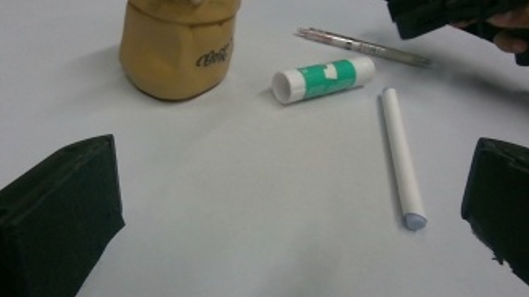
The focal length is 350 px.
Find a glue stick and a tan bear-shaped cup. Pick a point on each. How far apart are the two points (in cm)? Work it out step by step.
Glue stick: pixel (307, 83), depth: about 27.0 cm
Tan bear-shaped cup: pixel (178, 29), depth: about 21.8 cm
Offset across the image: about 9.1 cm
Depth offset = 27.0 - 21.8 = 5.2 cm
Straight-line distance = sqrt(offset across the image^2 + depth offset^2) = sqrt(9.1^2 + 5.2^2) = 10.5 cm
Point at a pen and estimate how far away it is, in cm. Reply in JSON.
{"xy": [312, 34], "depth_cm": 37.8}
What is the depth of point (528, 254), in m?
0.070
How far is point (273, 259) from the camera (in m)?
0.177
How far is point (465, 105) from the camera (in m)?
0.337
